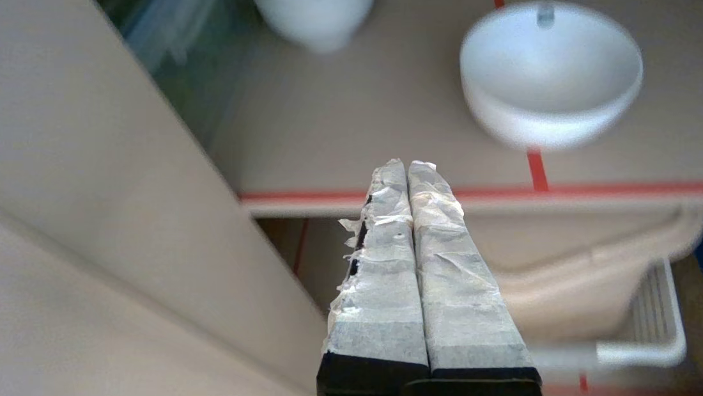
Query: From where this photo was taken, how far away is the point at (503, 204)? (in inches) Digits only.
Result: 11.6
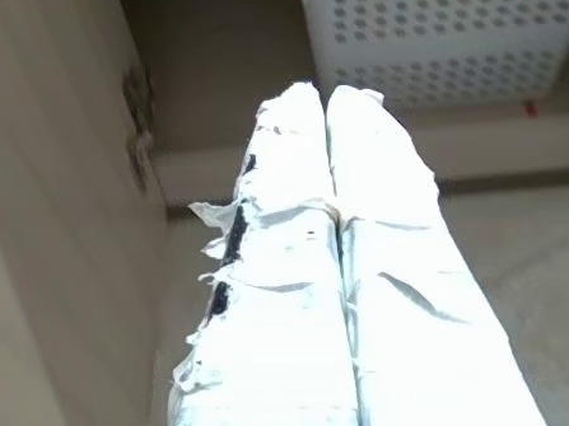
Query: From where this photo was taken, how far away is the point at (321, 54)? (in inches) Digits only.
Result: 28.5
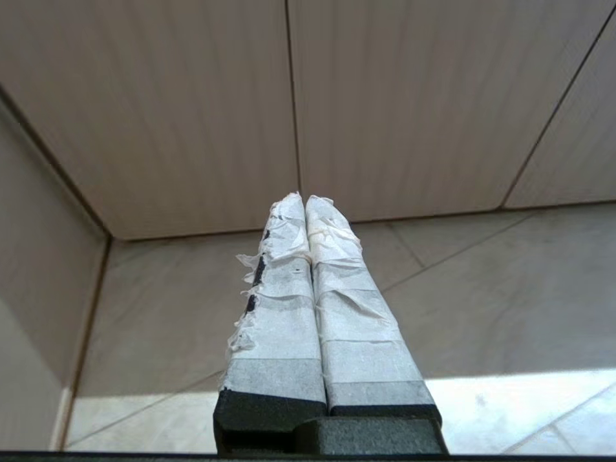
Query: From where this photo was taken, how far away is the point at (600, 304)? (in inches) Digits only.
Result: 33.9
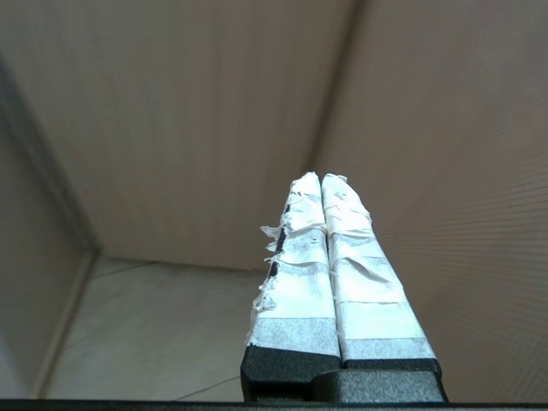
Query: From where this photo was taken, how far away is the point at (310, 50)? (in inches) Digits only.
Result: 17.0
